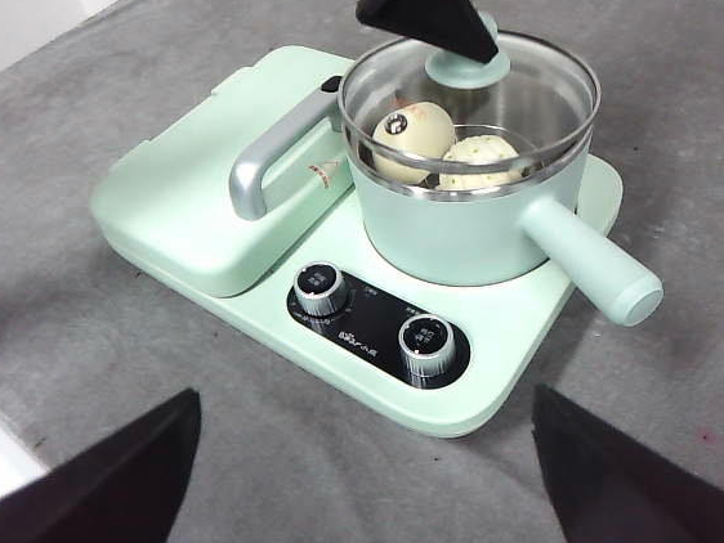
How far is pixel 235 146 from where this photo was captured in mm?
457

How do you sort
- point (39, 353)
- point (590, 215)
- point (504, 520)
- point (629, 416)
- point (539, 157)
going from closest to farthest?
point (539, 157), point (504, 520), point (629, 416), point (590, 215), point (39, 353)

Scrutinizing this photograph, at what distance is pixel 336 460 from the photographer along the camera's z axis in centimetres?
37.7

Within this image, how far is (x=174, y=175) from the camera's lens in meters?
0.446

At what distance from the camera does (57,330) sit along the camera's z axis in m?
0.483

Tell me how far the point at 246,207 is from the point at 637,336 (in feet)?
0.928

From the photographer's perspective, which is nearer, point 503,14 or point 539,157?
point 539,157

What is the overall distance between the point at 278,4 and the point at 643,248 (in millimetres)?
596

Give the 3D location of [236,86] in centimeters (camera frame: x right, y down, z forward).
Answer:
(-11.1, -16.4, 51.6)

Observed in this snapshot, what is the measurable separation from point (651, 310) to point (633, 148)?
270 millimetres

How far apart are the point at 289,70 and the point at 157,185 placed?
6.48 inches

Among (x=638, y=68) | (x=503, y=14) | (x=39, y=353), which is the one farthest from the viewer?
(x=503, y=14)

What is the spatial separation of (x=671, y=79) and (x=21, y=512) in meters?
0.641

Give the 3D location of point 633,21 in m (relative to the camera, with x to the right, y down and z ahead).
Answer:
(0.300, -0.278, 0.643)

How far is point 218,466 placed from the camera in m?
0.386

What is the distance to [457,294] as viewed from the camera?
380 millimetres

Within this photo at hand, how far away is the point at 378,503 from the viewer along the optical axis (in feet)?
1.166

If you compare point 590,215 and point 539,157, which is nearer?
point 539,157

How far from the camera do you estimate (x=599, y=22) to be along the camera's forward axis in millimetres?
651

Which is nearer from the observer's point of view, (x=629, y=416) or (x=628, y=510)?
(x=628, y=510)

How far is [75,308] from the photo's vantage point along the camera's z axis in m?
0.495

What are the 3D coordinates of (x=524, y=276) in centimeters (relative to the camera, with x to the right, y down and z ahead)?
(10.7, 0.3, 38.0)

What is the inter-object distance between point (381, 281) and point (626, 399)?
6.89 inches
